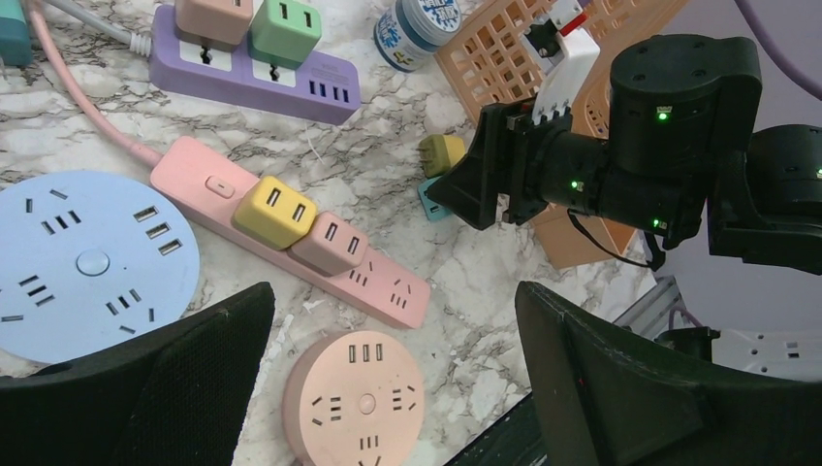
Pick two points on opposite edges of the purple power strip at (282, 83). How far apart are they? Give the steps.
True size: about 15.5 cm
Edge pixels: (153, 43), (357, 107)
Size in the image = sqrt((357 - 153)^2 + (107 - 43)^2) = 214 px
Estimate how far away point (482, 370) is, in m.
0.43
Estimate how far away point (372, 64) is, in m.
0.43
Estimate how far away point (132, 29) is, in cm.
29.7
